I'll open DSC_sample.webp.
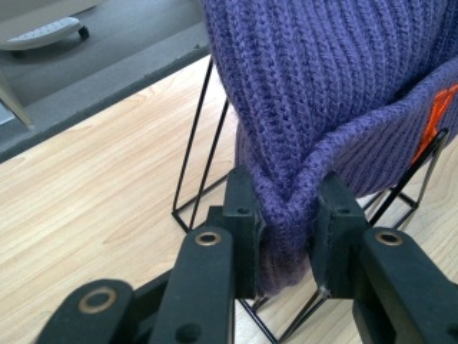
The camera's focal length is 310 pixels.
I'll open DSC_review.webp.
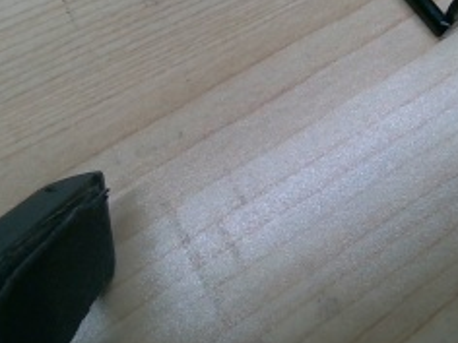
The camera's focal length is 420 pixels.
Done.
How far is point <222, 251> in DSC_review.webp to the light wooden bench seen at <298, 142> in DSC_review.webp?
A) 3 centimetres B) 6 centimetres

A)

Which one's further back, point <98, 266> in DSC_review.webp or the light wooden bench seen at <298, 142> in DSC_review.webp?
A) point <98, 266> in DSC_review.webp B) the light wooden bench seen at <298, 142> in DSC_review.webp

B)

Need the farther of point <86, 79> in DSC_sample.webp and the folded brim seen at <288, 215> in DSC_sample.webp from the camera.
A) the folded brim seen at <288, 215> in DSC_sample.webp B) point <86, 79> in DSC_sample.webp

B)

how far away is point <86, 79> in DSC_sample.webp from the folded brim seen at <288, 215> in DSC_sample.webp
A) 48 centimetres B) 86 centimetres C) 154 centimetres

C)

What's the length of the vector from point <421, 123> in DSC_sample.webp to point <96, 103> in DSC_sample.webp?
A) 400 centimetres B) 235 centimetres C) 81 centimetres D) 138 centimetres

D)

